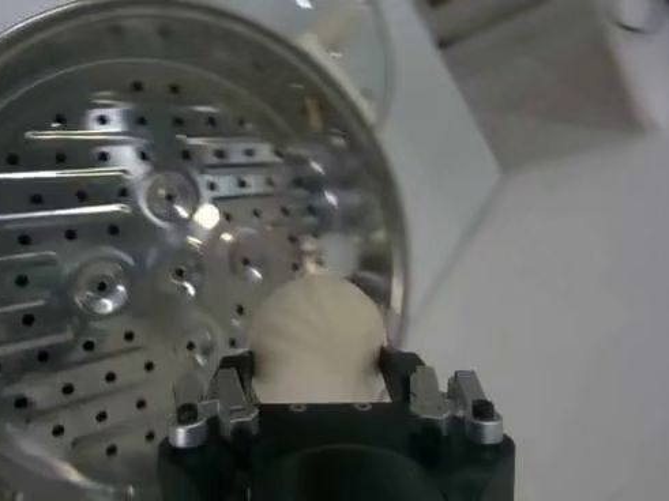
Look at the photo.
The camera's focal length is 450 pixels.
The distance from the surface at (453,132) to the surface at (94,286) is 595mm.
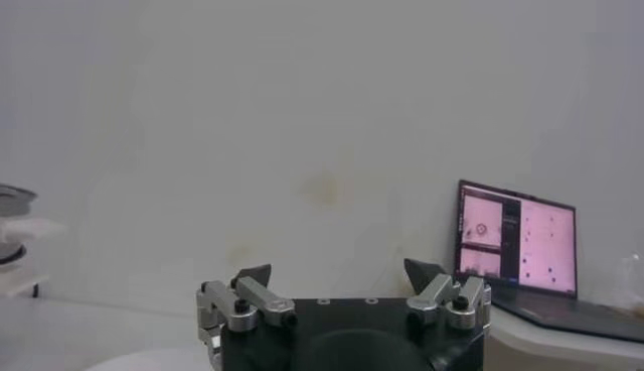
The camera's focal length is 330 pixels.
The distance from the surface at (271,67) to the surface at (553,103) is 734mm.
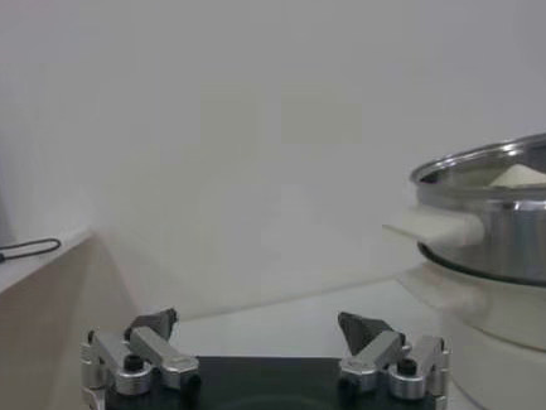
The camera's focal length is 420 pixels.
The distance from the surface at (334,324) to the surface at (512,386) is 302mm.
